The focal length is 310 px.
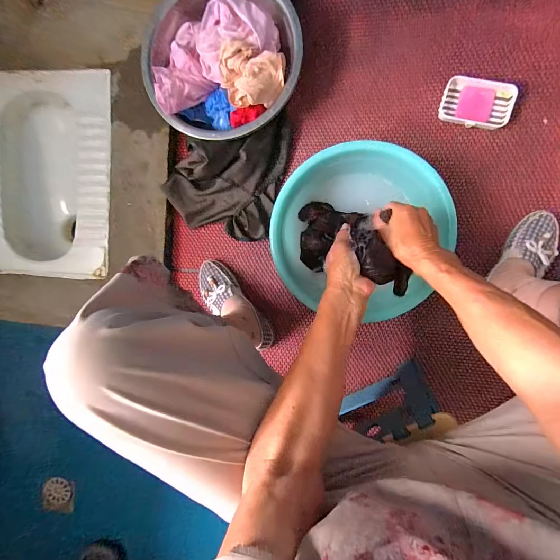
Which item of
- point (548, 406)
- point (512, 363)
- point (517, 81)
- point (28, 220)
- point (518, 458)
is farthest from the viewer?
point (28, 220)

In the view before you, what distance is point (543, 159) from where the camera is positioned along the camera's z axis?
59.3cm

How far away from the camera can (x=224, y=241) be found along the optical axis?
0.728m

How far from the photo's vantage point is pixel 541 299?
0.469m

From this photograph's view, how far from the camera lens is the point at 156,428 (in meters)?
0.304

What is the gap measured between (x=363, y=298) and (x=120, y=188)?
61.0 cm

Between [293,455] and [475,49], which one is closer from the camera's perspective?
[293,455]

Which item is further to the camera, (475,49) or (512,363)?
(475,49)

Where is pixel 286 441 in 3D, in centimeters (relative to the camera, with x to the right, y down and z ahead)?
(0.6, 16.5, 31.4)

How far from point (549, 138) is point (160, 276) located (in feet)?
2.459

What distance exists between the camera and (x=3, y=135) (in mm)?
737

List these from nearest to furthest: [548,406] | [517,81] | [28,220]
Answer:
1. [548,406]
2. [517,81]
3. [28,220]

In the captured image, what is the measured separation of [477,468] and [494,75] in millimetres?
699

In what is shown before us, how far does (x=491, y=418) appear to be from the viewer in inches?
15.96

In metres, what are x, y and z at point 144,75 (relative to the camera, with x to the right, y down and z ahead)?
(-0.275, -0.415, 0.623)

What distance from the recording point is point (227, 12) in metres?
0.564

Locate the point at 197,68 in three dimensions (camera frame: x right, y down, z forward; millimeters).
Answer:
(-166, -426, 616)

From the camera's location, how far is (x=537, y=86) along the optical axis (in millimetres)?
589

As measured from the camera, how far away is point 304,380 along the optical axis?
34.5 centimetres

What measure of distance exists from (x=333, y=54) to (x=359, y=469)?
0.768 metres

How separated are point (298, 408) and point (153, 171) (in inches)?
24.08

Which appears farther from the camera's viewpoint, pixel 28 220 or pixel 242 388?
pixel 28 220

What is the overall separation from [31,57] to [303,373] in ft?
3.275
